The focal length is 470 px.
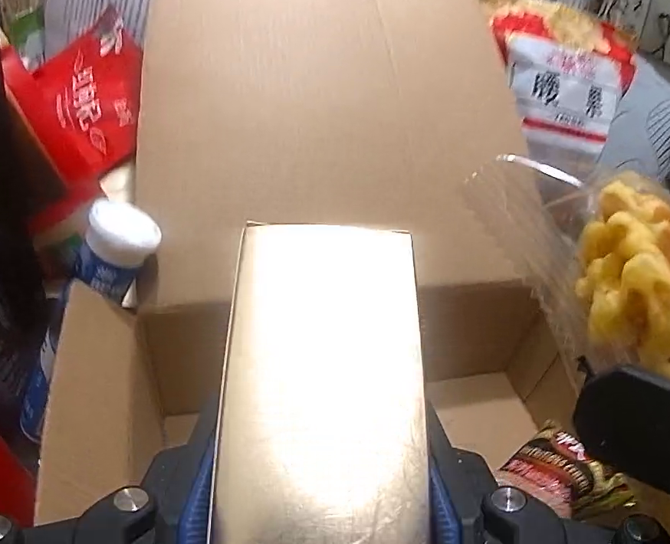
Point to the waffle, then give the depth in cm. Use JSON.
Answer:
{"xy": [660, 296], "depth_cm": 6.7}

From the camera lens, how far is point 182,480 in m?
0.082

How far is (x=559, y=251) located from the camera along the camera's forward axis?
9.4 centimetres

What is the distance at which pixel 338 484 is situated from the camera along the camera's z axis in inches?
3.40

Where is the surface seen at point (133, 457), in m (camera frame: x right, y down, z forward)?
(-0.074, 0.068, 0.153)

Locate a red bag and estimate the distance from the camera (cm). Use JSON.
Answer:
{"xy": [85, 106], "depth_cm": 28.4}

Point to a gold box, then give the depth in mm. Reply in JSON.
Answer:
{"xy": [322, 427], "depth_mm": 92}

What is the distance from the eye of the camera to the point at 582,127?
0.344m

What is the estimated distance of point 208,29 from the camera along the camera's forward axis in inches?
9.28

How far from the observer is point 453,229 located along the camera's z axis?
0.246m

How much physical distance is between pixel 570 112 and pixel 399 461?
0.350 metres

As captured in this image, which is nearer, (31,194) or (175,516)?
(175,516)

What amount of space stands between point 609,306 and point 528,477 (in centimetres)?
16.2

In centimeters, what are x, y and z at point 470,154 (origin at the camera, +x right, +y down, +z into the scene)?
(7.8, -6.8, 25.8)

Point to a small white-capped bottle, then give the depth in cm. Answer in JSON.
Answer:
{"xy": [116, 250], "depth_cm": 17.6}

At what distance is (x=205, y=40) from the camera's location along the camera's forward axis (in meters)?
0.233

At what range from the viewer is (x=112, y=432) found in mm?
145

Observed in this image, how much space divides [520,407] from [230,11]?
0.309m

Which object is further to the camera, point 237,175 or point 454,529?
point 237,175

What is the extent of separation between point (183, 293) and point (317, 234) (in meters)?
0.108

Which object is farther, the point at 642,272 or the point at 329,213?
the point at 329,213

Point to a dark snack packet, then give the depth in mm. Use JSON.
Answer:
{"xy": [560, 462], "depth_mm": 200}

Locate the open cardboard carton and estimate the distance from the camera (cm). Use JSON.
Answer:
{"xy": [316, 91], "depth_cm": 24.2}
